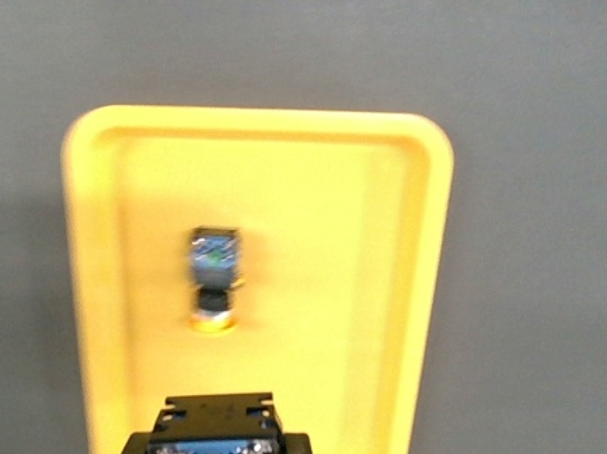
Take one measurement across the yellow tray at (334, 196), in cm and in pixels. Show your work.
Actual size ≈ 26.9 cm
Edges: (73, 282), (429, 311)
Size in the image = √((429 - 73)² + (311 - 282)²) = 357 px
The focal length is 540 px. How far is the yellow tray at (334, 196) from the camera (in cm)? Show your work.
Depth = focal length · actual size / size in the image = 540 · 26.9 / 357 = 40.7 cm
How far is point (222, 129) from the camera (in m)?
0.37
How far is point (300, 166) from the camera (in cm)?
39.8
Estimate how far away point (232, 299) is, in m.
0.42
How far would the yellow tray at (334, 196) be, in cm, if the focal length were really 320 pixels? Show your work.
Depth = focal length · actual size / size in the image = 320 · 26.9 / 357 = 24.1 cm
